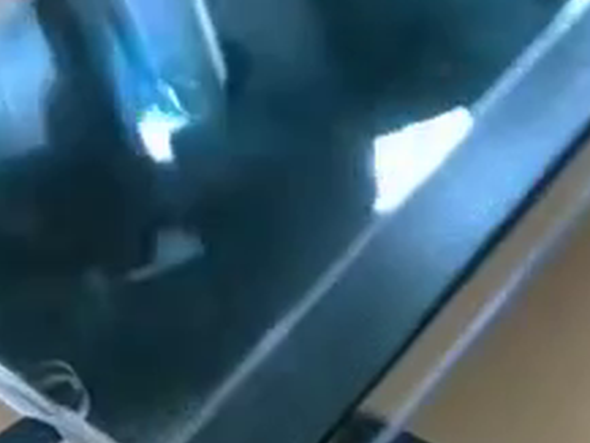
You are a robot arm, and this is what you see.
What's the depth of point x=379, y=354 in this frame?
A: 23 centimetres
B: 11 centimetres
Answer: B: 11 centimetres
Does point x=564, y=39 appear closer to the camera than point x=110, y=390 in this picture?
A: No
B: Yes
Answer: A: No
From the camera, how far is point x=110, y=88?
A: 27 centimetres
B: 16 centimetres
C: 79 centimetres
D: 46 centimetres
Answer: B: 16 centimetres
Calculate the distance from point x=382, y=373 to point x=444, y=158.
A: 1 centimetre
B: 3 centimetres
C: 2 centimetres
D: 5 centimetres
Answer: B: 3 centimetres
